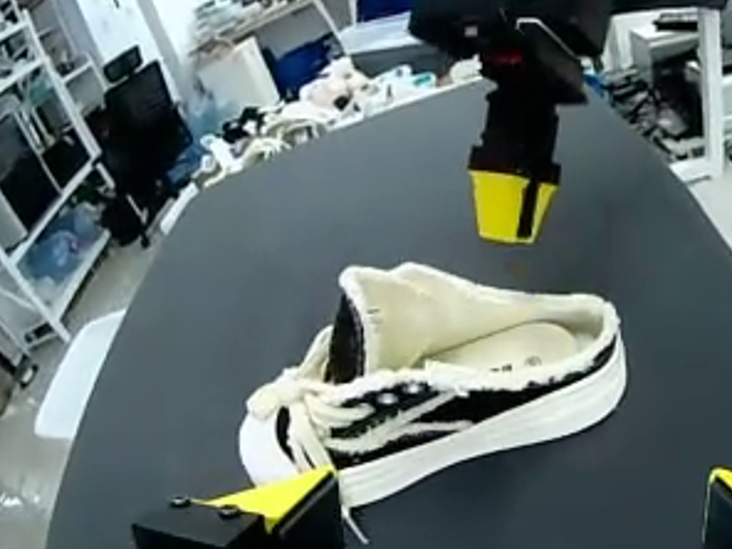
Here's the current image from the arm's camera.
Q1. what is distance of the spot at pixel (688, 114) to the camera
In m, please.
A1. Around 1.562 metres

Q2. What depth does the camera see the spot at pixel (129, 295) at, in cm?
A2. Around 273.6 centimetres

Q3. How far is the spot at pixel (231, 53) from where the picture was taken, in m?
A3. Around 3.575 metres

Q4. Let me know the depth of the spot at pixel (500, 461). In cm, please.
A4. Around 29.5 centimetres

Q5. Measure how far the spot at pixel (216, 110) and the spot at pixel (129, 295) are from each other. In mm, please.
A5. Around 1603 millimetres

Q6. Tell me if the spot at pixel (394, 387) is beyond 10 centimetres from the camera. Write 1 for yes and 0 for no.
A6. 1

